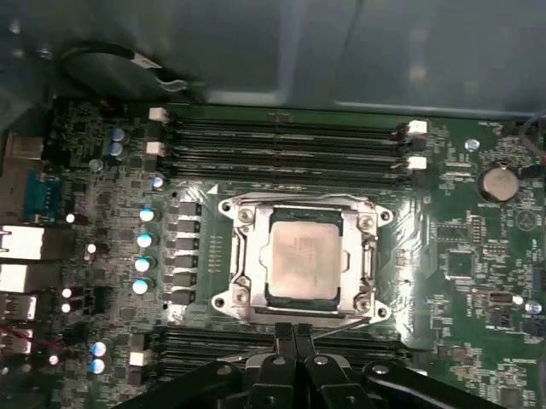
**Give me the range from the camera to the green circuit board near 477,282.
A. 20 cm B. 11 cm**
A

**Depth to the thin silvery locking lever near 348,329, please.
A. 28 cm B. 19 cm C. 13 cm D. 9 cm**
B

**Out of point 275,383 and the cpu cover near 369,256, which is closer in?
A. the cpu cover near 369,256 B. point 275,383**
B

**Give me the depth of point 180,366.
A. 19 cm B. 12 cm**
A

**Estimate the distance from the camera to point 72,39.
A. 15 cm B. 30 cm**
A

